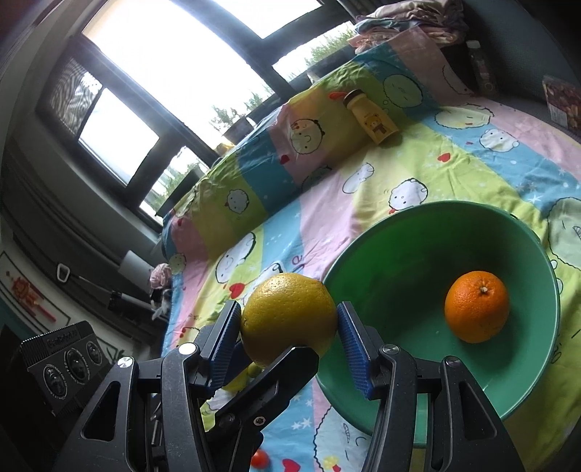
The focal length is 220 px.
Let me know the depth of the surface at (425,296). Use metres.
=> about 0.204 metres
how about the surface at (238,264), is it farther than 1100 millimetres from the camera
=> no
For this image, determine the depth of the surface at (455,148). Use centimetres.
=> about 28.7 centimetres
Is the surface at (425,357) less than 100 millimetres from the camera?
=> no
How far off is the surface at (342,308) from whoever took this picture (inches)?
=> about 4.3 inches
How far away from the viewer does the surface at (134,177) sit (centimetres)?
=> about 116.5 centimetres
